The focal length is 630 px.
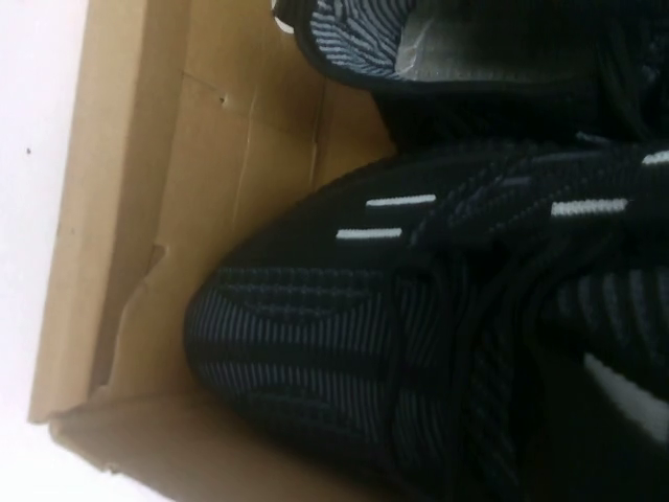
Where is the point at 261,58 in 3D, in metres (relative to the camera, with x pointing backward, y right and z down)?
(-0.263, -0.027, -0.083)

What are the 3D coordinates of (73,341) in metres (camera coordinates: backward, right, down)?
(-0.218, -0.087, 0.029)

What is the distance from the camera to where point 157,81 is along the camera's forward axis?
0.738 ft

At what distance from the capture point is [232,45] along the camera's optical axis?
0.249m

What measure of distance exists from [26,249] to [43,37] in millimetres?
154

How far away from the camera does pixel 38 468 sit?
1.364 ft

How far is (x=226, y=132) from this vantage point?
0.831 feet

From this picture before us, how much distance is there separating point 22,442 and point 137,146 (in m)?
0.297

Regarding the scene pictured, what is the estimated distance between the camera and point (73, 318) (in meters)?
0.220

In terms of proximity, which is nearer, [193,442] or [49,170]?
[193,442]

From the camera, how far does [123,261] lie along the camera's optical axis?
0.731 feet

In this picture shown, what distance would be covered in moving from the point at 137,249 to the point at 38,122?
27.9 cm

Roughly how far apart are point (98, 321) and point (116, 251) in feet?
0.082

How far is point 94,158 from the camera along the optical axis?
225mm

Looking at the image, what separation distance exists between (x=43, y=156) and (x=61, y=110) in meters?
0.035

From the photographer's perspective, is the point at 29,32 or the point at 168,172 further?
the point at 29,32

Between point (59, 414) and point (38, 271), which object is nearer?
point (59, 414)

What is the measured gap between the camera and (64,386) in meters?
0.218

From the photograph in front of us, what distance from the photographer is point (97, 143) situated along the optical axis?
8.87 inches

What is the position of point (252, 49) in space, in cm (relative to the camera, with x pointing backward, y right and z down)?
(-25.8, -3.0, -8.5)

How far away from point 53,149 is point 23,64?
0.080 m
